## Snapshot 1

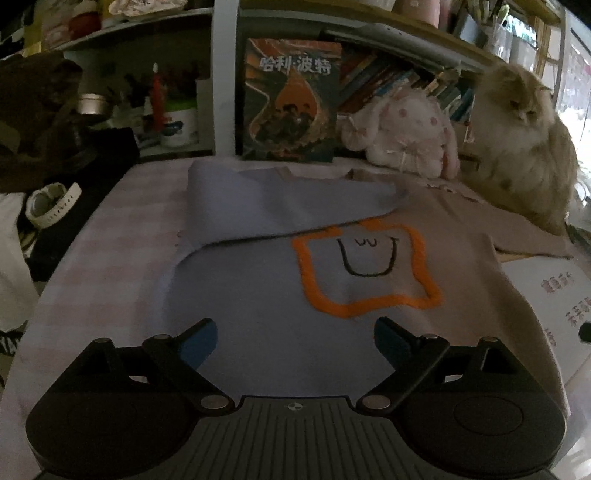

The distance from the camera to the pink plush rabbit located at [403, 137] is 457mm.
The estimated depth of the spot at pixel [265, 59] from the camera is 389mm.
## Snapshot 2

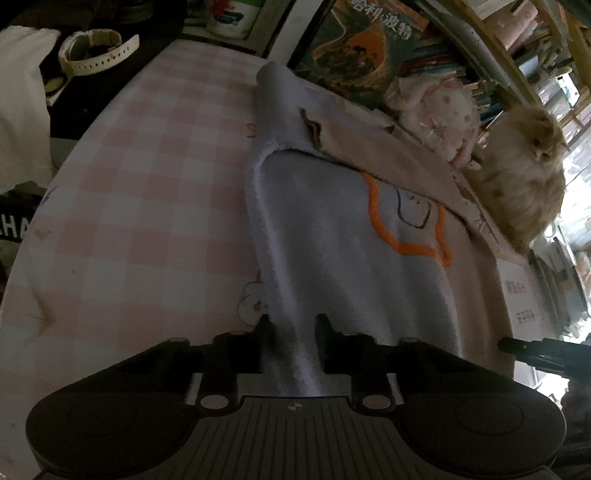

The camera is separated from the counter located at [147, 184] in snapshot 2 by 179mm.
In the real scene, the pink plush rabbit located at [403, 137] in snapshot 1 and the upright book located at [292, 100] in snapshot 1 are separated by 214mm, point to point.
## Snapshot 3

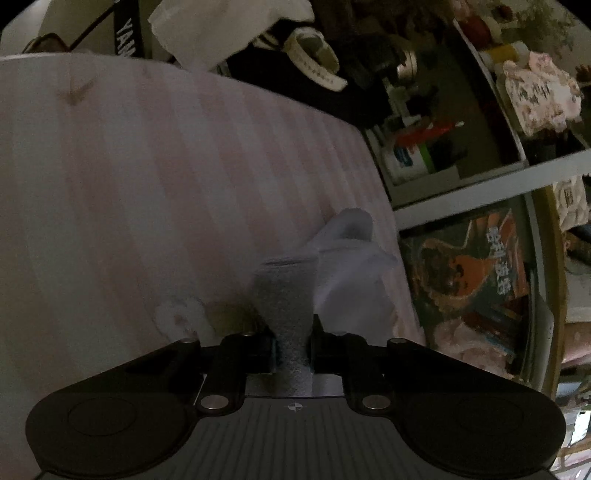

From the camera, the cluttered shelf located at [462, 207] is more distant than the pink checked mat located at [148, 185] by 297mm.
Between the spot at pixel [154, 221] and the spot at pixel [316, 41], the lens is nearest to the spot at pixel [154, 221].
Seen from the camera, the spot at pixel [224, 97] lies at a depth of 189mm.
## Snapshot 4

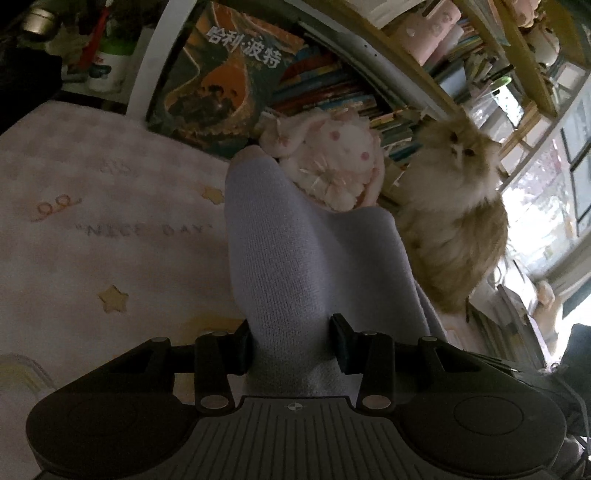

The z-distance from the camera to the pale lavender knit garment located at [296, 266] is 132mm.
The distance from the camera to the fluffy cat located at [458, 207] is 444mm.
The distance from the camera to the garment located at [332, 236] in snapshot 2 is 212mm.
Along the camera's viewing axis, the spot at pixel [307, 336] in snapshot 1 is 202mm out.
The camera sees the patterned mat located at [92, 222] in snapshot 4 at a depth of 214mm.
